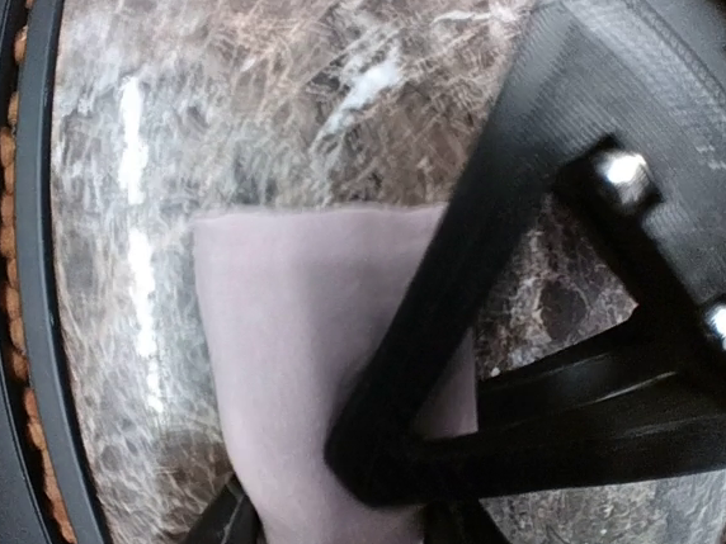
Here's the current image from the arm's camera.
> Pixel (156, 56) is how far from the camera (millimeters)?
90 mm
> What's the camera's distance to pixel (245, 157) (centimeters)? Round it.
9 cm
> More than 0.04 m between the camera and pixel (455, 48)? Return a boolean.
true
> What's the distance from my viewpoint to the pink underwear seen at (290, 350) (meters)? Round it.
0.07 m
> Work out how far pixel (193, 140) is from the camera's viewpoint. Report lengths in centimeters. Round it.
9 cm
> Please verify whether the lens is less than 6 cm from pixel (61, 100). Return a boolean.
false
